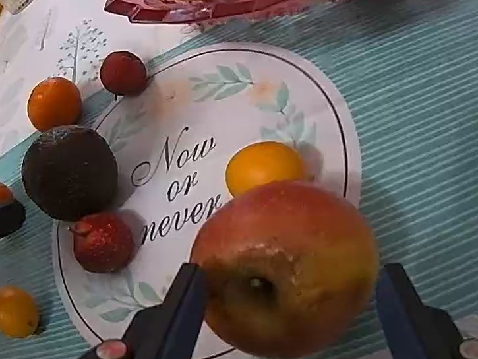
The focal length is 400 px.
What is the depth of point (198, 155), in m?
0.222
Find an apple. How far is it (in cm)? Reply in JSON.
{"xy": [287, 255], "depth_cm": 11.9}
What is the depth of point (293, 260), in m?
0.118
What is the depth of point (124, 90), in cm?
25.5
